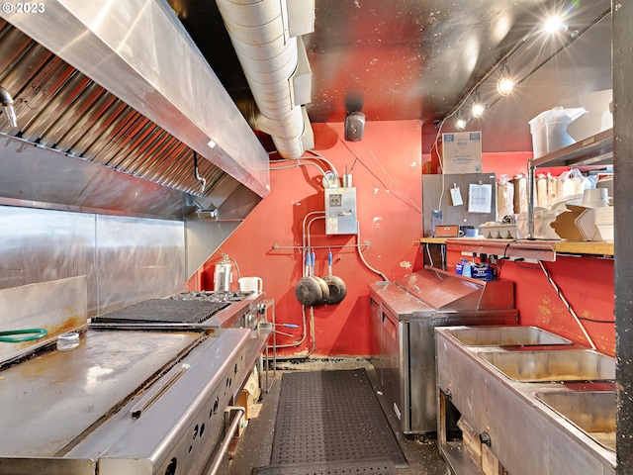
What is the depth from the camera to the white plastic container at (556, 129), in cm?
161.5
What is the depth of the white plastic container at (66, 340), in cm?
140.1
